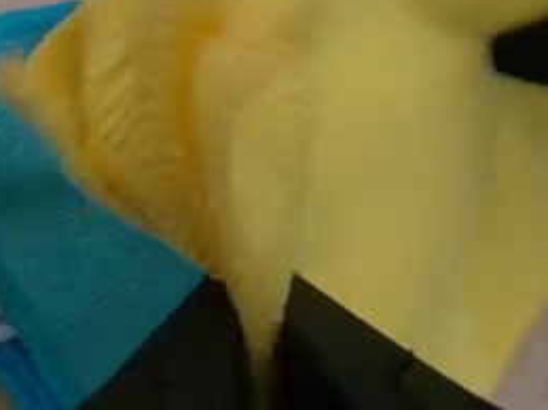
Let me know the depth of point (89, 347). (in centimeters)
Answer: around 14.8 cm
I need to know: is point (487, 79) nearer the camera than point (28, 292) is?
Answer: nope
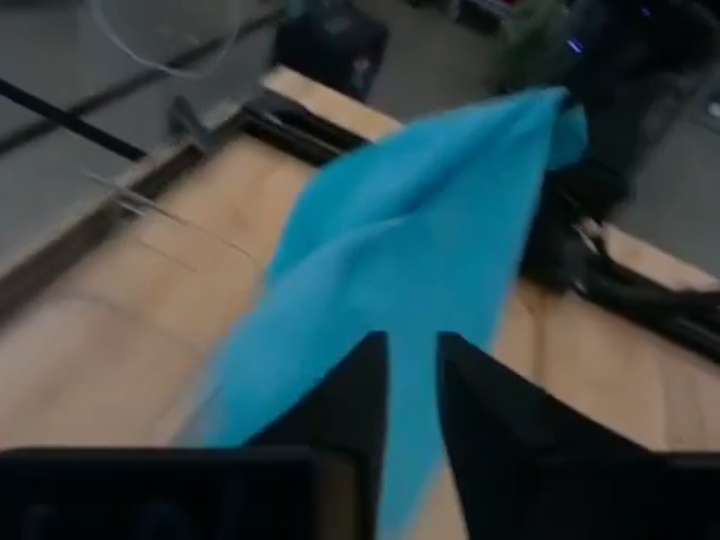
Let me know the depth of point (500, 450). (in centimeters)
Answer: around 6.8 cm
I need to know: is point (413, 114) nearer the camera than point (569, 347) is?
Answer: nope
